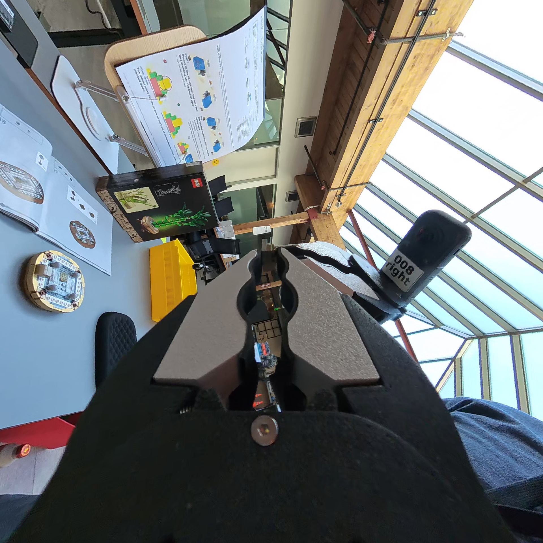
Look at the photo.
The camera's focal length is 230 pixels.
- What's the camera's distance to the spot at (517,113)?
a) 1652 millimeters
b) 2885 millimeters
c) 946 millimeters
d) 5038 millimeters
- b)
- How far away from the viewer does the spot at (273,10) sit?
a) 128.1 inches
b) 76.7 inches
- a)
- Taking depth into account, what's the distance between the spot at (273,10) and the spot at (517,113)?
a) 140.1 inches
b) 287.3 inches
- a)
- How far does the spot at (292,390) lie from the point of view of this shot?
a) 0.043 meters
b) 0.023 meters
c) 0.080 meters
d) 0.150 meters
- d)
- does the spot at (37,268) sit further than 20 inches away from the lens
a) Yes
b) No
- b)
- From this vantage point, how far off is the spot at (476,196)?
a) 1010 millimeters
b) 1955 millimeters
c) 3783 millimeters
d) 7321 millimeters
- c)
